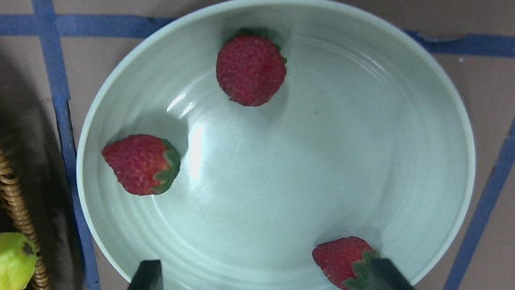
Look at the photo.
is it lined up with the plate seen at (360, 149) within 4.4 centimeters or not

Nope

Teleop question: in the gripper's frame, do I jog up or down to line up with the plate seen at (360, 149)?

Up

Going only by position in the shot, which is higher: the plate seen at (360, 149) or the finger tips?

The plate seen at (360, 149)

